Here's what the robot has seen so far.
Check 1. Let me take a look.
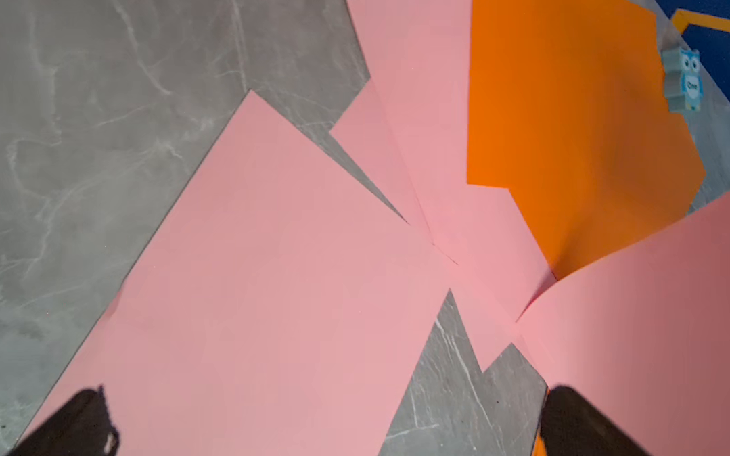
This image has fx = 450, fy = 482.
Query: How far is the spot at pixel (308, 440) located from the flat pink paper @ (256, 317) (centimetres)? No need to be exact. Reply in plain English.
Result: 9 cm
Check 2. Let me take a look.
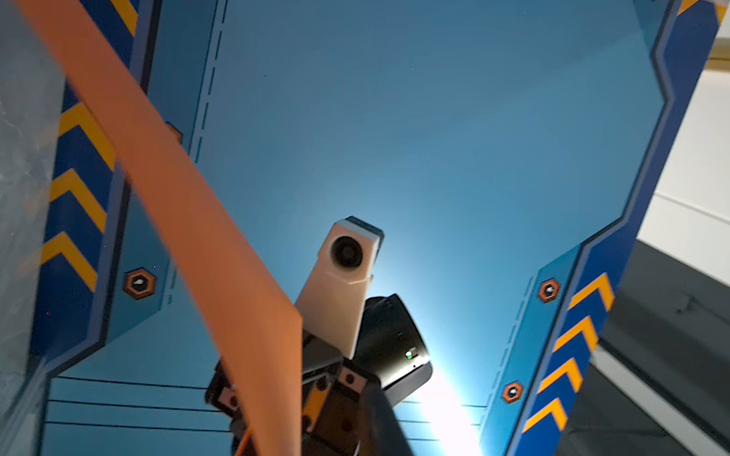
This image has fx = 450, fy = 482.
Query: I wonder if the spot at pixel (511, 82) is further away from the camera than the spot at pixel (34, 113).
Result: yes
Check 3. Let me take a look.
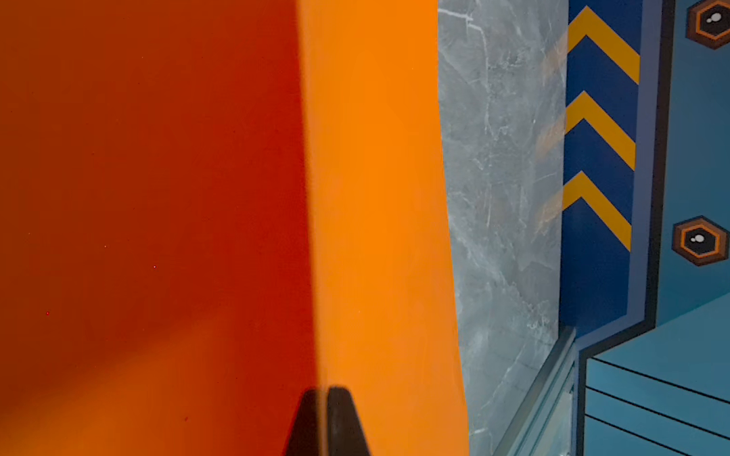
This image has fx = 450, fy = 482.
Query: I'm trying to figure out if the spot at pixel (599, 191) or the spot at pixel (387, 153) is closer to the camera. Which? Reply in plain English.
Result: The spot at pixel (387, 153).
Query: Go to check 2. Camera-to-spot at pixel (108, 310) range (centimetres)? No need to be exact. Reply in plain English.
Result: It's 64 cm away.
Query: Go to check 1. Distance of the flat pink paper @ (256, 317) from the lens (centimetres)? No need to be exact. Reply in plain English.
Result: I'd say 29 cm.
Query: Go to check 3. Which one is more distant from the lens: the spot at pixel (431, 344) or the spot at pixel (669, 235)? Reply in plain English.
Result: The spot at pixel (669, 235) is farther.
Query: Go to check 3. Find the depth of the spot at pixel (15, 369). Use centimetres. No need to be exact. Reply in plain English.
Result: Close to 10 cm.
